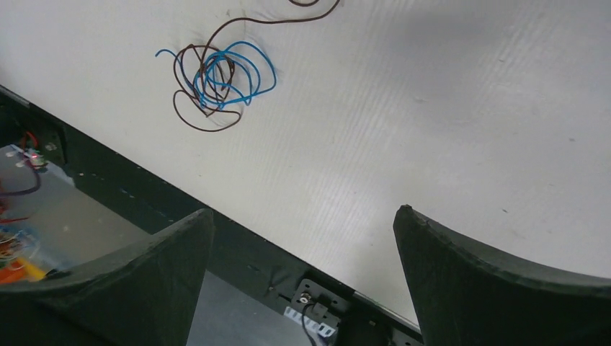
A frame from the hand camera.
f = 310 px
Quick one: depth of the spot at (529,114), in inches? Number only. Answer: 8.4
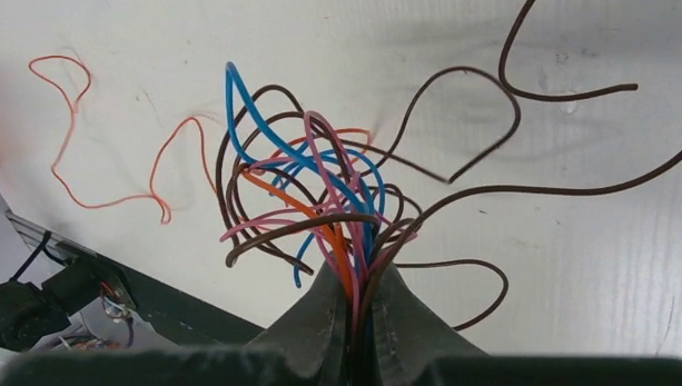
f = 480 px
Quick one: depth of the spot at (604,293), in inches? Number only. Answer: 8.5
